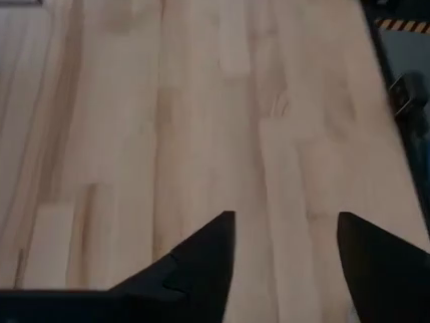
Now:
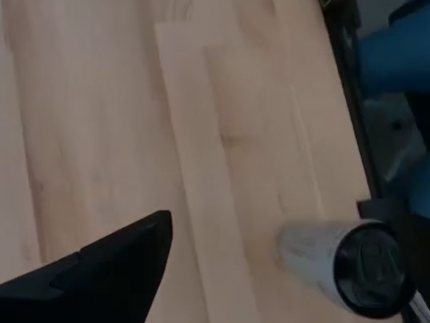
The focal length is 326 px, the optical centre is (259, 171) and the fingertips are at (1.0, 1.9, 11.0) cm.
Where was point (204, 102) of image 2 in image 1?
[294, 183]
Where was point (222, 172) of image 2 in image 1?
[305, 242]
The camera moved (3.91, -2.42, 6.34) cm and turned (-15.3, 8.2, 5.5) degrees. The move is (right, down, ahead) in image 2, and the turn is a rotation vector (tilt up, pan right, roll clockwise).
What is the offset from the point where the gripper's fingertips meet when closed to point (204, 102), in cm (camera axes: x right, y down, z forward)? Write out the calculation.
Match in image 1: (294, 183)
Lens distortion: small
Corrected for the turn = (294, 183) rotated by (15.3, -8.2, -5.5) degrees = (244, 93)
Shift in x = 244 - 204 = 40 px
Pixels from centre = 244 - 259 = -15 px
Depth = (focal length * move right - pixels from centre * move ahead) / shift = (326 * 3.91 - (-15) * 6.34) / 40 = (1274.66 - (-95.1)) / 40 = 1369.76 / 40 = 34.2 cm
Right of the camera = (x - centre x) * depth / focal length = (204 - 259) * 34.2 / 326 = -5.8 cm
Down from the camera = (y - centre y) * depth / focal length = (102 - 171) * 34.2 / 326 = -7.2 cm
From the fingertips = (right, down, depth) - fingertips = (-5.8, -7.2, 34.2) - (1.0, 1.9, 11.0) = (-6.8, -9.1, 23.2) cm
Is that point where the fingertips would close? no
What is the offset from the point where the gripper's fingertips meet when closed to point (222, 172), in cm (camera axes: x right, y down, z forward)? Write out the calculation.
Match in image 1: (305, 242)
Lens distortion: small
Corrected for the turn = (305, 242) rotated by (15.3, -8.2, -5.5) degrees = (260, 151)
Shift in x = 260 - 222 = 38 px
Pixels from centre = 260 - 259 = 1 px
Depth = (focal length * move right - pixels from centre * move ahead) / shift = (326 * 3.91 - 1 * 6.34) / 38 = (1274.66 - 6.34) / 38 = 1268.32 / 38 = 33.4 cm
Right of the camera ~ -3.9 cm
Down from the camera ~ 0.0 cm
From the fingertips = (right, down, depth) - fingertips = (-3.9, 0.0, 33.4) - (1.0, 1.9, 11.0) = (-4.9, -1.9, 22.4) cm
Is that point where the fingertips would close? no
